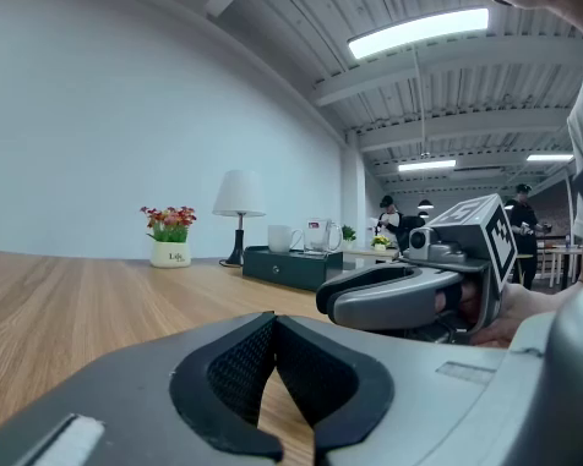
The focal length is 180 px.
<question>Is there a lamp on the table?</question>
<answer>Yes, there is.</answer>
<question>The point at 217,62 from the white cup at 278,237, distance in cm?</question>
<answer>Approximately 148 cm.</answer>
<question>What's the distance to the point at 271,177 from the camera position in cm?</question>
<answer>About 155 cm.</answer>
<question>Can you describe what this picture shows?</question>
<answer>A wooden table holds a potted flower plant, a lamp and a dark box with cups on it, with gripper devices in the foreground and people in the background.</answer>
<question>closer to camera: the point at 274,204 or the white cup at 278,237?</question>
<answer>The closer one is the white cup at 278,237.</answer>
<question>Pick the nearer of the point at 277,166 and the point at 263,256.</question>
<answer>The point at 263,256 is closer to the camera.</answer>
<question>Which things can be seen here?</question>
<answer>Flowers in a pot, a lamp, a white mug, a clear glass mug, a dark box, a wooden table, grippers, people and ceiling lights.</answer>
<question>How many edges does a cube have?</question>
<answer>A cube has 12 edges.</answer>
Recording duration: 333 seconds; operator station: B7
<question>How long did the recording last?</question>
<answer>The recording lasted 333 seconds.</answer>
